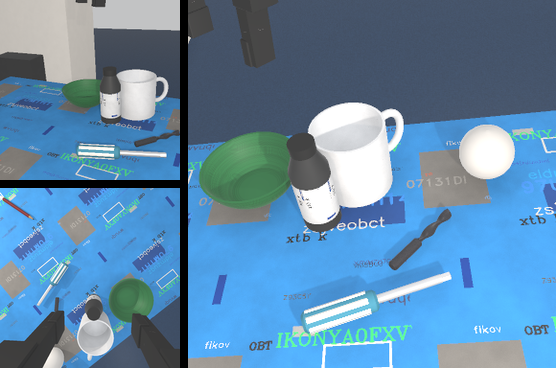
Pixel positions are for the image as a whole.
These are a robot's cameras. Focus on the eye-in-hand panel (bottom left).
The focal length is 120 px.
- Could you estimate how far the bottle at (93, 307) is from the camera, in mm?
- 255 mm
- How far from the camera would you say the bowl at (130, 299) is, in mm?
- 371 mm
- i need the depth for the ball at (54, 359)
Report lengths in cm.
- 33.3 cm
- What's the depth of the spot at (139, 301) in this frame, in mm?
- 364 mm
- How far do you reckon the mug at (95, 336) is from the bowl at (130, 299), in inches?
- 6.5 in
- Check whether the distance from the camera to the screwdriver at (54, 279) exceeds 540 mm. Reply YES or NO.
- NO
